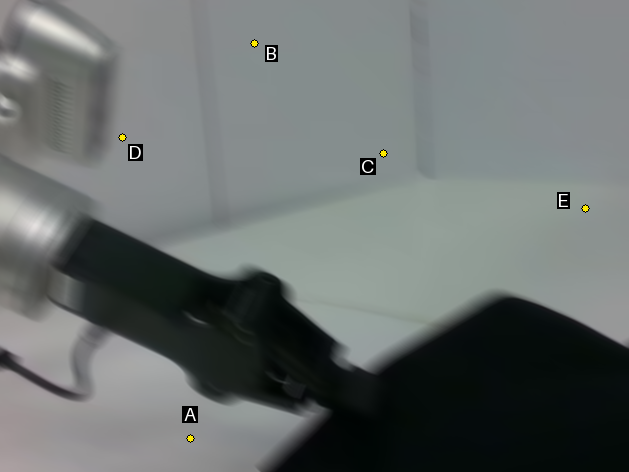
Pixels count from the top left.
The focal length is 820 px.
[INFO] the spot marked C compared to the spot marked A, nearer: spot marked A
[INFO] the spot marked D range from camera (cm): 95.8
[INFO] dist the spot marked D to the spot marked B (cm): 21.5
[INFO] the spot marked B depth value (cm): 104.3
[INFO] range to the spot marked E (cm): 94.6
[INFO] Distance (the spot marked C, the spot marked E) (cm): 36.0
